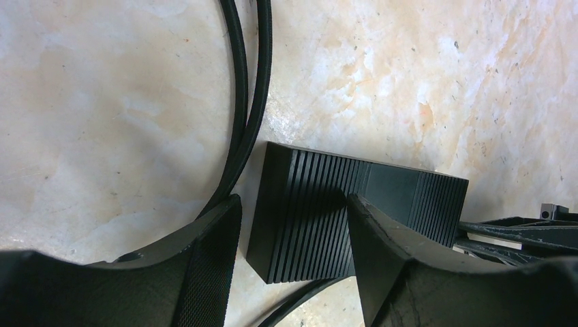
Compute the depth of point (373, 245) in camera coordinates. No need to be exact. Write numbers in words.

four inches

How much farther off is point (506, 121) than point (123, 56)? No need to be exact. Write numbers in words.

five inches

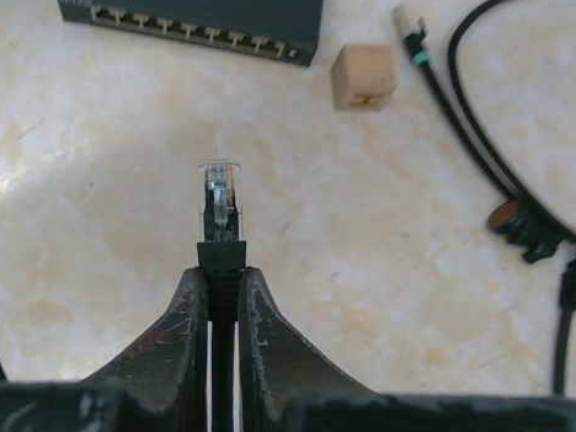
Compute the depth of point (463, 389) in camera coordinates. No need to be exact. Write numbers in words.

twelve inches

